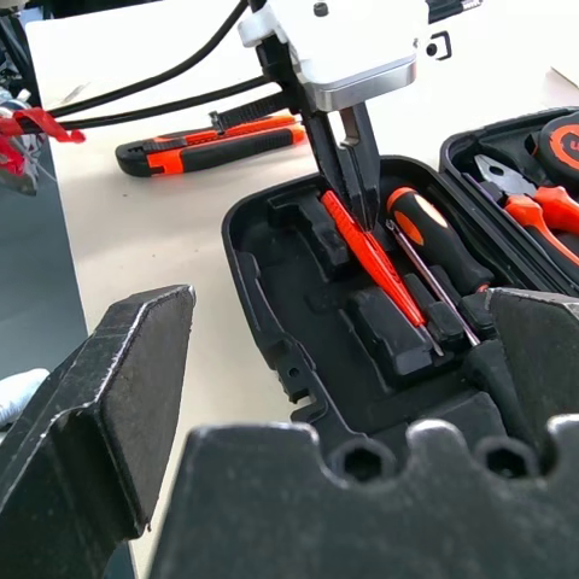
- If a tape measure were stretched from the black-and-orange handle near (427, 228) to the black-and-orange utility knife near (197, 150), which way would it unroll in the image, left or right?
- left
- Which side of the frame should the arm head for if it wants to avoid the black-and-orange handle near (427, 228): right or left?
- left
